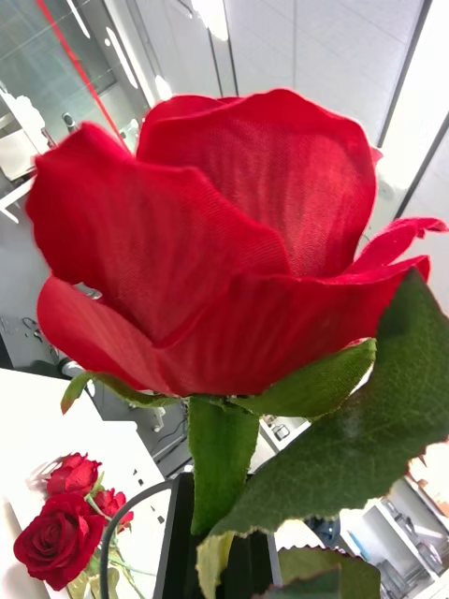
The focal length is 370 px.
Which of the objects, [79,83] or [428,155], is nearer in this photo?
[428,155]

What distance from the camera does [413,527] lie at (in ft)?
14.745

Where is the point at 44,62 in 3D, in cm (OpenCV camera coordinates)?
(-262.5, -350.8, 534.8)

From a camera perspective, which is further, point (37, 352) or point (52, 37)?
point (52, 37)

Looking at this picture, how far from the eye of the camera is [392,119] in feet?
7.896

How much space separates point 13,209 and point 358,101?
3.966m

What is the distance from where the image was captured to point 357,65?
239.6 cm

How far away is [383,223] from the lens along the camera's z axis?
3229mm

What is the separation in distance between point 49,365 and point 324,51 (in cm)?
281.1

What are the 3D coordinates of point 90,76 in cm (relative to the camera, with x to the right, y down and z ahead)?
(-215.8, -365.4, 592.8)

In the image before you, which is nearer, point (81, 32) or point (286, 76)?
point (286, 76)

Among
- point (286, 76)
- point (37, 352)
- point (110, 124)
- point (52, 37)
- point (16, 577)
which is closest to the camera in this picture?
point (16, 577)

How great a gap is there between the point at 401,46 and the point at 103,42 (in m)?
5.431

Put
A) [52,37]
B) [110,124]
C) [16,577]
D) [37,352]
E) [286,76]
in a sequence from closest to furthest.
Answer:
1. [16,577]
2. [37,352]
3. [286,76]
4. [52,37]
5. [110,124]

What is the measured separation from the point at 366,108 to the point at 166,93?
4393mm

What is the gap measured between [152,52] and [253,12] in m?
3.061

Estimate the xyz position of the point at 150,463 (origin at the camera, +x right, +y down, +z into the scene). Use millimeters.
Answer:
(-139, 316, 702)

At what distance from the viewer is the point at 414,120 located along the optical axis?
2.260 meters

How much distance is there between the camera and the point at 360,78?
2.442 meters

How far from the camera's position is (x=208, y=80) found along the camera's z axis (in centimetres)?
444.0

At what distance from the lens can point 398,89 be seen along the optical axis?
2233mm

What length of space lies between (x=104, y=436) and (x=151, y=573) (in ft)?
0.828

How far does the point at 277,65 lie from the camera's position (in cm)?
310.0
